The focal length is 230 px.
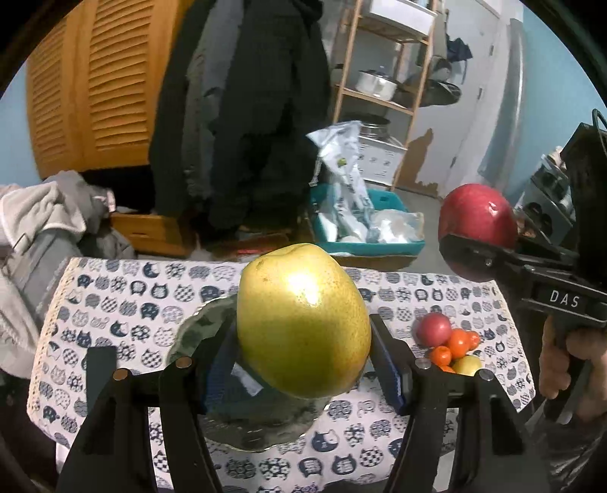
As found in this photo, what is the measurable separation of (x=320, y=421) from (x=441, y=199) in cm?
205.6

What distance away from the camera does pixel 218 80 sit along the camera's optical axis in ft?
1.246

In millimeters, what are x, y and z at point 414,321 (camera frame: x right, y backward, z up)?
(238, -440, -138)

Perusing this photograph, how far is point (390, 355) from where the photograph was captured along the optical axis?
8.0 centimetres

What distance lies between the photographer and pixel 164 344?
1.065ft

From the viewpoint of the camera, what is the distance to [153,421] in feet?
0.737

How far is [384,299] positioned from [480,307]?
1.057ft

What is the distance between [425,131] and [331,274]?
1826 millimetres

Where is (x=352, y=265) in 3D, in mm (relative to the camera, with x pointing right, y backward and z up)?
(141, -643, -26)

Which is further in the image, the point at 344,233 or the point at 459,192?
the point at 344,233

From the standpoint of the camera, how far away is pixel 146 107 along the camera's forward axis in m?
0.433

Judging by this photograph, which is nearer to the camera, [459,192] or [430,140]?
[459,192]

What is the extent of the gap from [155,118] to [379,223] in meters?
0.694

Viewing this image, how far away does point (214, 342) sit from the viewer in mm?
86

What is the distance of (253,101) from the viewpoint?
1.379 feet

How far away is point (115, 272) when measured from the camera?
14.41 inches

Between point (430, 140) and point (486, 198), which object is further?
point (430, 140)

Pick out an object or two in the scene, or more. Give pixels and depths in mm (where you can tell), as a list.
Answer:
- dark glass plate (197,334)
- tabletop (125,299): 348 mm
- yellow-green pear (303,322): 80 mm
